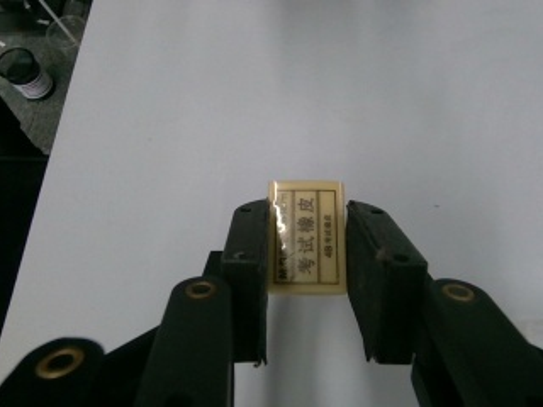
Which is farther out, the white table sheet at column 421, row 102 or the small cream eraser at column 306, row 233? The white table sheet
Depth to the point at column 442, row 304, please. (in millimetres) 65 mm
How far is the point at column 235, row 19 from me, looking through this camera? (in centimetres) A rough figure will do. 18 cm
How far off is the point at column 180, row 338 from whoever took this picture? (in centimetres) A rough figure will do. 6 cm
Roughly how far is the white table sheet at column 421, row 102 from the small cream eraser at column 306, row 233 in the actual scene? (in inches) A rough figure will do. 4 in
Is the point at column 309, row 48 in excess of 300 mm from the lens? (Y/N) N
